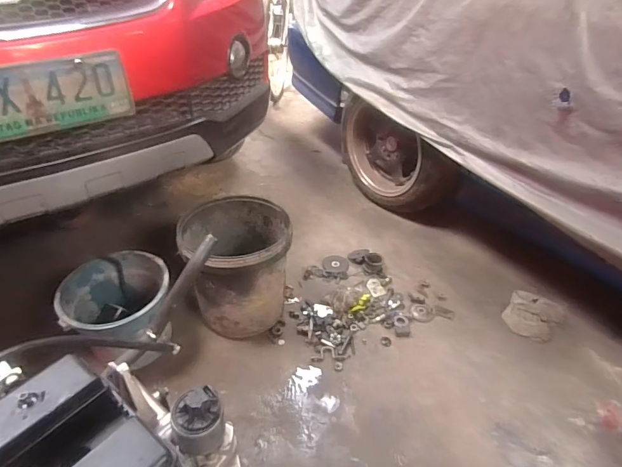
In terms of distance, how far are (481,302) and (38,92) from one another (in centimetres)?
130.6

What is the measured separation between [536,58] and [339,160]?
121.4cm

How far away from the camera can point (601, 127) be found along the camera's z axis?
1047 millimetres

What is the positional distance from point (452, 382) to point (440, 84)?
925 mm

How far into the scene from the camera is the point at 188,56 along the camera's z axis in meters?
1.102

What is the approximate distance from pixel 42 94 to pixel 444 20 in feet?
3.746

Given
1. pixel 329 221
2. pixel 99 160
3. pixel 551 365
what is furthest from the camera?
pixel 329 221

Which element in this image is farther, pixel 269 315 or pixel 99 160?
pixel 269 315

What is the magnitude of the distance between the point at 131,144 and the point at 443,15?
1.024 m

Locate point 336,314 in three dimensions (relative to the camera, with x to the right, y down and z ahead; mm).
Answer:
(79, 255, 1289)

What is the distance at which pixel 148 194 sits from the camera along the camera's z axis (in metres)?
1.660

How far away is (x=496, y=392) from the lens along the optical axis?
1.113m

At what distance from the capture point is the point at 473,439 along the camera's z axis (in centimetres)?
102.4

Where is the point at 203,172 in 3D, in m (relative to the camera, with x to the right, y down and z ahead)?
(-0.563, -0.317, 2.144)

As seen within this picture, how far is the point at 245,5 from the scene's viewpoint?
4.283ft

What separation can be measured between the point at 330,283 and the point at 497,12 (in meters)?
0.961

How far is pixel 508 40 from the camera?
1158 mm

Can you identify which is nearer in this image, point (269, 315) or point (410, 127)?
point (269, 315)

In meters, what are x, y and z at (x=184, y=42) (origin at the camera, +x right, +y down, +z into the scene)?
(-0.330, -0.498, 1.067)

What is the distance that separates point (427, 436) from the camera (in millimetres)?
1059

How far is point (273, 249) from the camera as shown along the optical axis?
1.073 meters

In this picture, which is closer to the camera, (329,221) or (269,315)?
(269,315)

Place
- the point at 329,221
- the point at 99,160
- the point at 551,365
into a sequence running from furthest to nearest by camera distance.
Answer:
1. the point at 329,221
2. the point at 551,365
3. the point at 99,160
